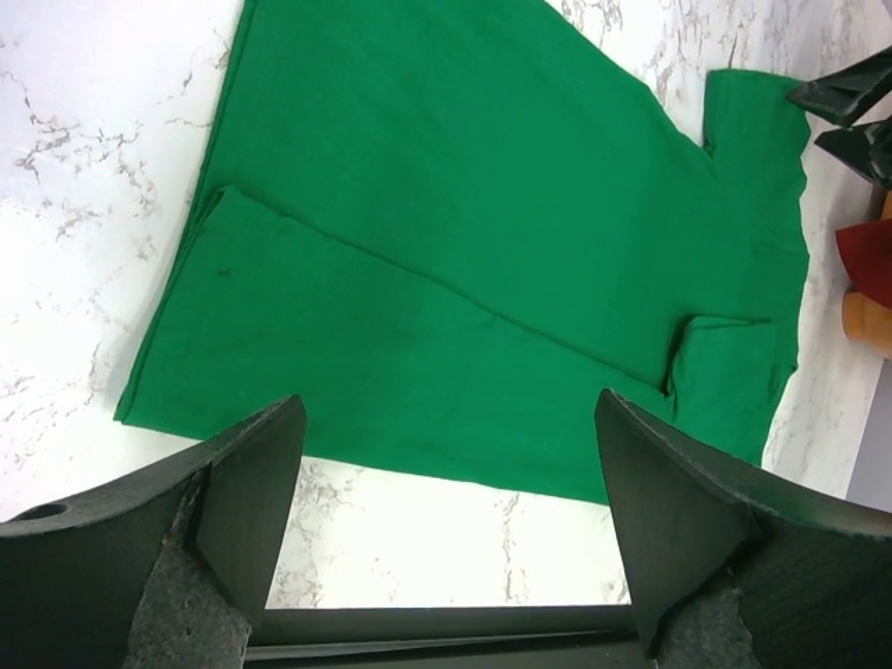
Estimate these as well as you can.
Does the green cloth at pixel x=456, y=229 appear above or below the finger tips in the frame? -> In the frame, the green cloth at pixel x=456, y=229 is above the finger tips.
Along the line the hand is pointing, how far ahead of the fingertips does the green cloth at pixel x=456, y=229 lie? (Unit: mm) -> 192 millimeters in the pointing direction.
